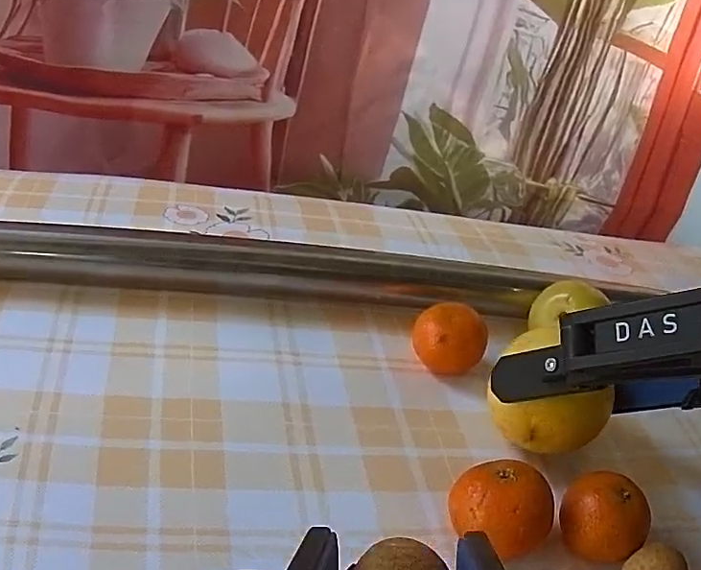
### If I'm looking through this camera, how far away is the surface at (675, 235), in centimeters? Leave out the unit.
86.6

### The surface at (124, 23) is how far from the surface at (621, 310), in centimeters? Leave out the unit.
62.6

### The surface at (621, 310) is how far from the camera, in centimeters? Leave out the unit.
21.1

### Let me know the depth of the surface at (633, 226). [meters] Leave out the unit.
0.846

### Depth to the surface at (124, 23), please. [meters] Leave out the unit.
0.676

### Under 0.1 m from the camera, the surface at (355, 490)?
no

